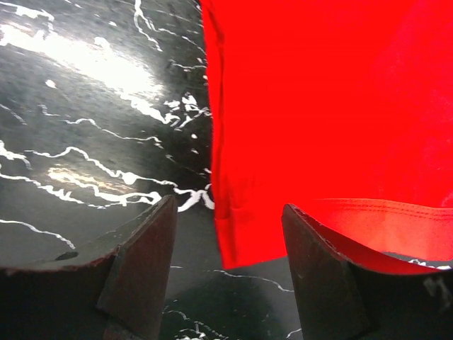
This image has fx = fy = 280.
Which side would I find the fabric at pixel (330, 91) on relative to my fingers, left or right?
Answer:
Right.
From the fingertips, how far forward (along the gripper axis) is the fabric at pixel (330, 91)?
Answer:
4.8 centimetres.
